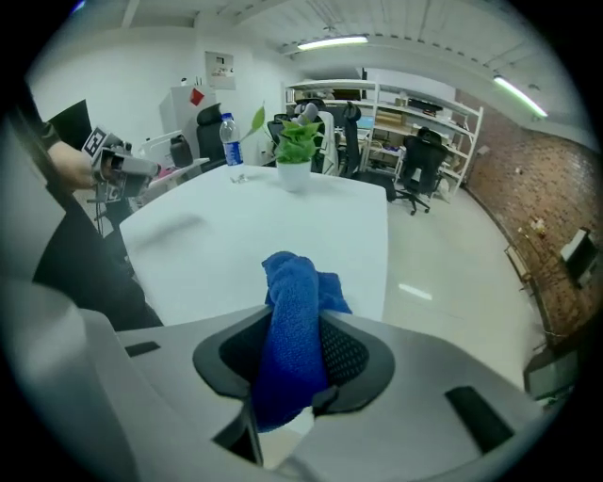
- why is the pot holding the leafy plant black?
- it's actually white
- How much farther from the camera is point (364, 179) than the cloth near (293, 306) (metres)? Roughly is fine.
- About 1.05 metres.
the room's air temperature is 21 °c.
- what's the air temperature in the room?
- 21 °c
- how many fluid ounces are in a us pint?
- 16 fluid ounces
- 0.3 metres: is point (200, 297) farther than that from the camera? True or false?
- False.
- farther from camera: point (306, 340) or point (232, 241)?
- Point (232, 241).
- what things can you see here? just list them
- table, cloth, potted plant, water bottle, office chairs, shelves, ceiling lights, a person's arm
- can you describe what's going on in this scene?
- a gripper is holding a blue cloth over a white table that has a potted plant and a plastic bottle on it. someone stands on the left with a gadget at their hand. behind the table there are black office chairs, cluttered shelves and a brick wall.
- Point (255, 289) and point (218, 221): which is further from the camera?
- Point (218, 221).
